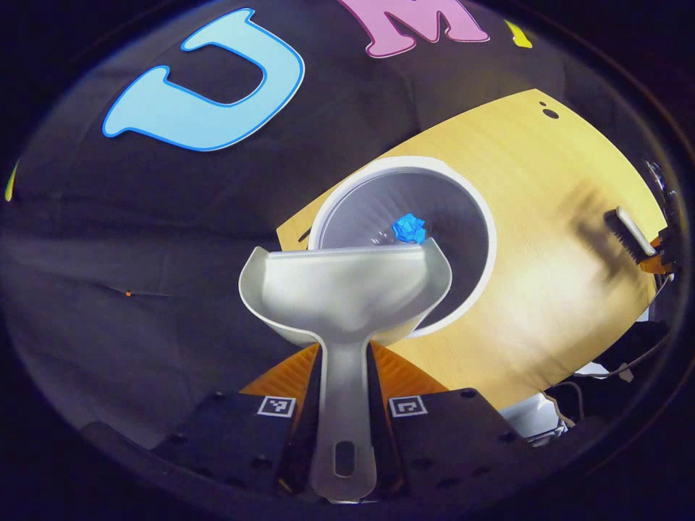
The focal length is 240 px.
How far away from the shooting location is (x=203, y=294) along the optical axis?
54.9cm

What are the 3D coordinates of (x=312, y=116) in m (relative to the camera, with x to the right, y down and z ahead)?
(-0.070, -0.338, 0.389)

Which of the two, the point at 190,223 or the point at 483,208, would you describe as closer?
the point at 483,208

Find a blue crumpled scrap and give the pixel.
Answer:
[409, 228]

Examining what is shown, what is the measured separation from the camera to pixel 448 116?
19.40 inches

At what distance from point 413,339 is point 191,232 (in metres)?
0.631

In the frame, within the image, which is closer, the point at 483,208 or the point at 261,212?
the point at 483,208

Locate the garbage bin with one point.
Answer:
(483, 224)

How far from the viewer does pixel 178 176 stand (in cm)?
35.3

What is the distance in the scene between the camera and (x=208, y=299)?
0.561 metres

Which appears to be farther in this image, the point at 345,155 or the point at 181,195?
the point at 345,155

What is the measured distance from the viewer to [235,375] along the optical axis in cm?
56.9

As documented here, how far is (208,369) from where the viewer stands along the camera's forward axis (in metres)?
0.507

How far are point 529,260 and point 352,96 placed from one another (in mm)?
526

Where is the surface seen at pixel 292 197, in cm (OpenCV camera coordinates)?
(-14.9, -19.8, 60.2)

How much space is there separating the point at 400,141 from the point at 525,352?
0.662m

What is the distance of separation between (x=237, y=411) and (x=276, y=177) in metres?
0.548

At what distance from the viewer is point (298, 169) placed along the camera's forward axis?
51.5 cm

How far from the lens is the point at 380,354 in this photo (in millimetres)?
120
